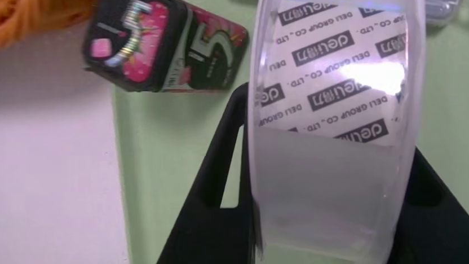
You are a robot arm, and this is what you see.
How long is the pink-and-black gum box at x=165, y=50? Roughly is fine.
Around 8 centimetres, longest side.

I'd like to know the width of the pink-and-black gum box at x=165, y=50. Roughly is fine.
Close to 4 centimetres.

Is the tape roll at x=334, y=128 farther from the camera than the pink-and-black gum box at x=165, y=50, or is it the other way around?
The pink-and-black gum box, it's more distant.

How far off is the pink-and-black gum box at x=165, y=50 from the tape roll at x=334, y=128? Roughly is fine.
My estimate is 10 centimetres.

